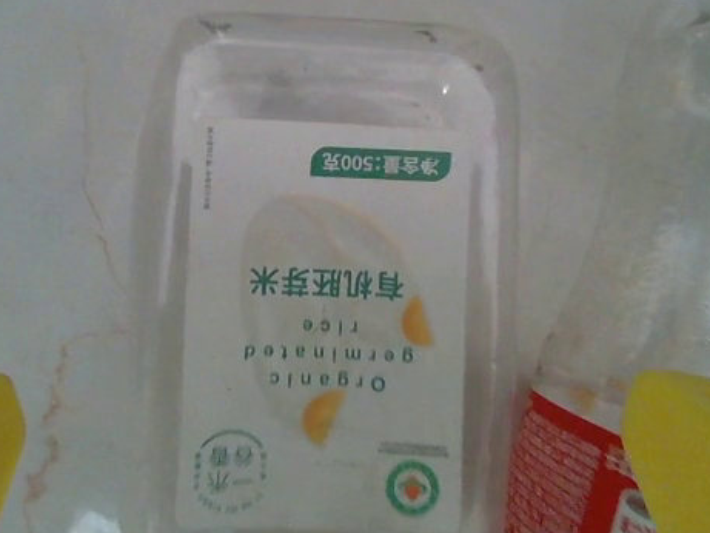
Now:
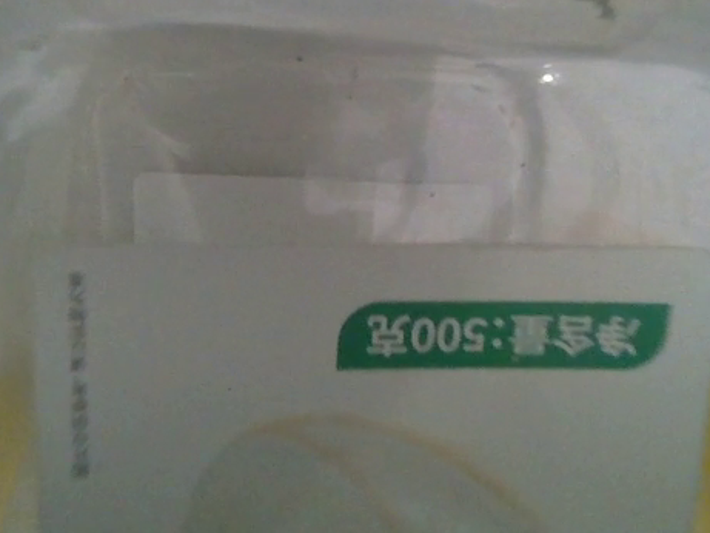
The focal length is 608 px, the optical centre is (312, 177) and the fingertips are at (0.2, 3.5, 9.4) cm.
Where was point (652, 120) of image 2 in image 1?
[436, 81]
